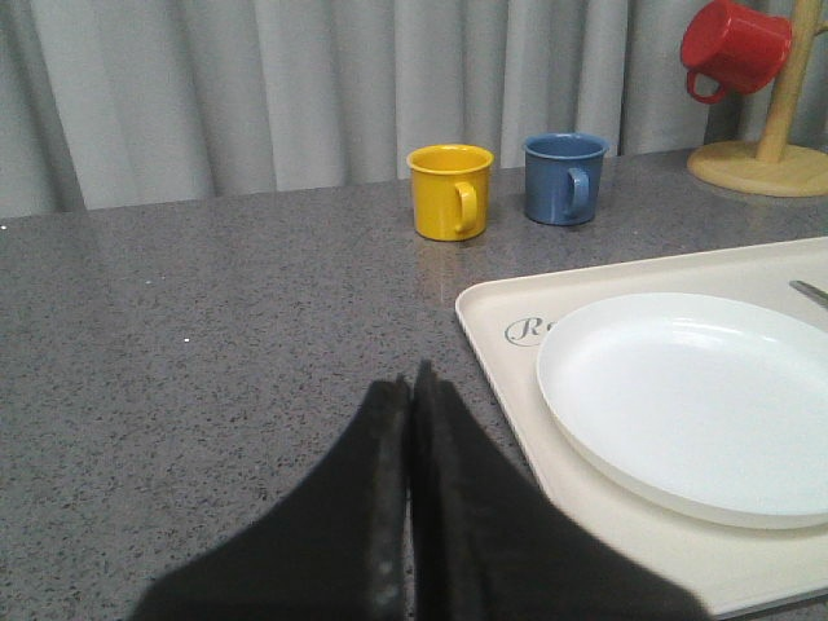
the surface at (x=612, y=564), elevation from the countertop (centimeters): 18.6
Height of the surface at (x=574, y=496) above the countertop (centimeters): 0.0
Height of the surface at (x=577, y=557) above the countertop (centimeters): 18.6
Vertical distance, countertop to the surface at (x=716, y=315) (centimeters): 1.6
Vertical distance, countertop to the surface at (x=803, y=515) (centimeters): 1.6
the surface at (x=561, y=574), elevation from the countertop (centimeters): 18.8
